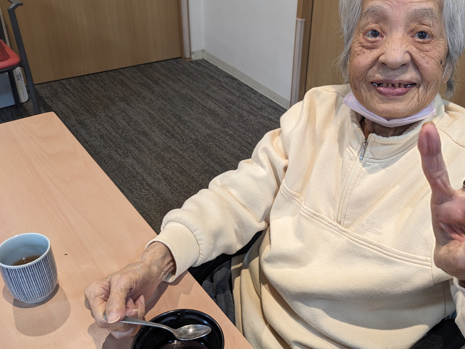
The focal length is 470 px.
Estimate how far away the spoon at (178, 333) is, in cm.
59.8
